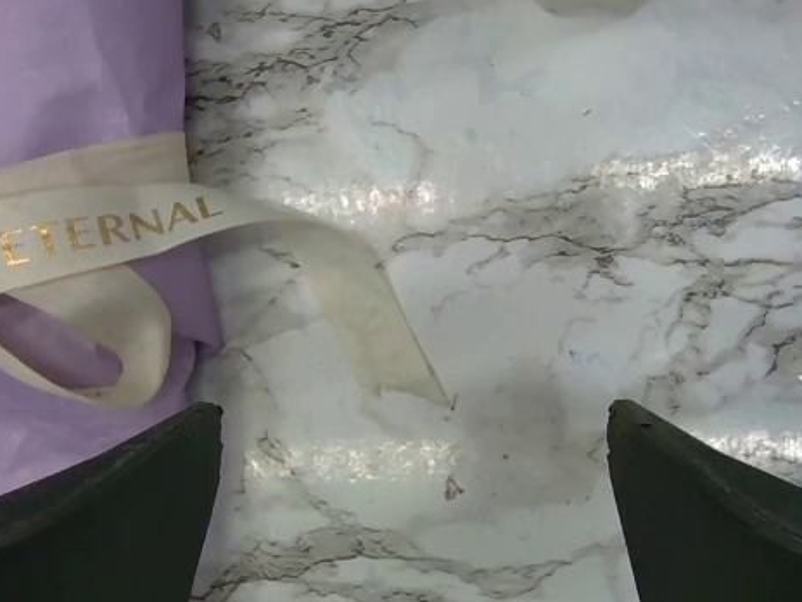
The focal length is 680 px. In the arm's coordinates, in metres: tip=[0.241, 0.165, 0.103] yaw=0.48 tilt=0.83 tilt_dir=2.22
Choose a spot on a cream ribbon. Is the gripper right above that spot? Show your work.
Cream ribbon: pixel (44, 230)
Spot straight below the gripper: (468, 371)
Error right in the picture ≈ -0.110 m
Error up in the picture ≈ 0.046 m
Picture right, in the arm's axes = (cos(yaw), sin(yaw)) = (cos(0.48), sin(0.48)) = (0.887, 0.462)
Picture up, in the arm's axes = (-sin(yaw), cos(yaw)) = (-0.462, 0.887)
Move = error right × picture right + error up × picture up = -0.110 × (0.887, 0.462) + 0.046 × (-0.462, 0.887) = (-0.119, -0.010) m
Target = tip + move = (0.241, 0.165) + (-0.119, -0.010) = (0.122, 0.155) m
Distance to move = √((-0.119)² + (-0.010)²) = 0.119 m
Lined up (within 0.02 m)? 0.119 ≥ 0.02, so no
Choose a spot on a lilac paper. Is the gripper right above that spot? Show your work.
Lilac paper: pixel (31, 23)
Spot straight below the gripper: (468, 371)
Error right in the picture ≈ -0.116 m
Error up in the picture ≈ 0.106 m
Picture right, in the arm's axes = (cos(yaw), sin(yaw)) = (cos(0.48), sin(0.48)) = (0.887, 0.462)
Picture up, in the arm's axes = (-sin(yaw), cos(yaw)) = (-0.462, 0.887)
Move = error right × picture right + error up × picture up = -0.116 × (0.887, 0.462) + 0.106 × (-0.462, 0.887) = (-0.152, 0.040) m
Target = tip + move = (0.241, 0.165) + (-0.152, 0.040) = (0.089, 0.205) m
Distance to move = √((-0.152)² + 0.040²) = 0.157 m
Lined up (within 0.02 m)? 0.157 ≥ 0.02, so no
